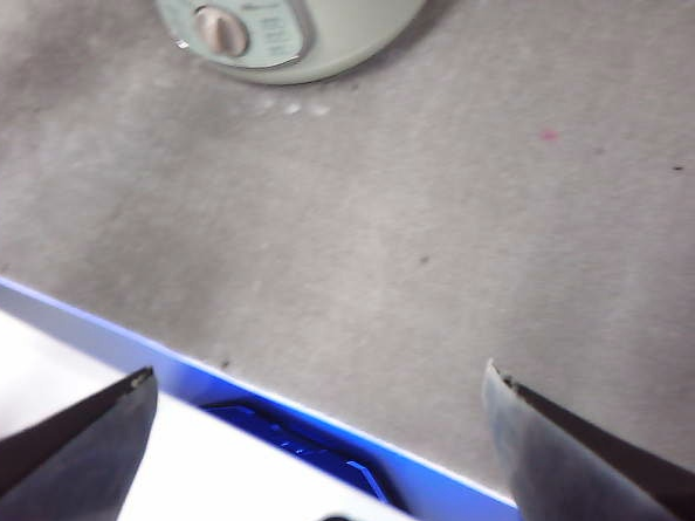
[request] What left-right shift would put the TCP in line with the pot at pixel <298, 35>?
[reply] Left 0.8 inches.
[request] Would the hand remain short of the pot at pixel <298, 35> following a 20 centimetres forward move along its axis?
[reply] Yes.
